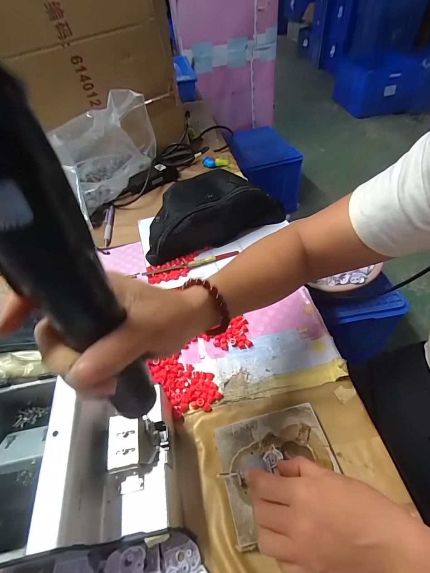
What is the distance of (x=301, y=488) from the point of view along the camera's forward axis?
0.23 m

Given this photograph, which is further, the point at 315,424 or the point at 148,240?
the point at 148,240

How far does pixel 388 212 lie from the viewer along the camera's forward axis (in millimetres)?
254

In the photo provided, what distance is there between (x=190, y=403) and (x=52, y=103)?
2.974 ft

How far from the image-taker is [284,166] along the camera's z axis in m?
1.83

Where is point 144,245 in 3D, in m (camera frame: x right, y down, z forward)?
(-0.146, -0.085, 0.600)

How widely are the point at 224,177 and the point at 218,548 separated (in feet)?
1.83

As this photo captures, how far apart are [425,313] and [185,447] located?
141.5cm

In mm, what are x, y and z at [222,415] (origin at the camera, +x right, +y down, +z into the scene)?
(10, 160, 360)

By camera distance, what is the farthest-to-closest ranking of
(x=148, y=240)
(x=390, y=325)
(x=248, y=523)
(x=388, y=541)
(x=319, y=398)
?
(x=390, y=325), (x=148, y=240), (x=319, y=398), (x=248, y=523), (x=388, y=541)

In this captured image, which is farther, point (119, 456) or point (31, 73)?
point (31, 73)

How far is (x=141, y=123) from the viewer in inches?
31.32

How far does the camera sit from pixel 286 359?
0.40 meters

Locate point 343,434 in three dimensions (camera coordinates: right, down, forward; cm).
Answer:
(15.1, 17.4, 34.0)

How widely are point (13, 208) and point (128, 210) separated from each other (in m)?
0.64

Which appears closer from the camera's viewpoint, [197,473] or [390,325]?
[197,473]

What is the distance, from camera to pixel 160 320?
176mm

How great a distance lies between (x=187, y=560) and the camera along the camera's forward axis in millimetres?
269

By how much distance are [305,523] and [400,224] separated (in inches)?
10.00

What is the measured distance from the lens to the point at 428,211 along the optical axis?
23.5 cm

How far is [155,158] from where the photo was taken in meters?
0.77

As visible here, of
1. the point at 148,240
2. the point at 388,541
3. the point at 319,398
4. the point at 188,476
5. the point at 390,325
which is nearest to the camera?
the point at 388,541

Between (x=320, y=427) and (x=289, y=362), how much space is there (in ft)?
0.31
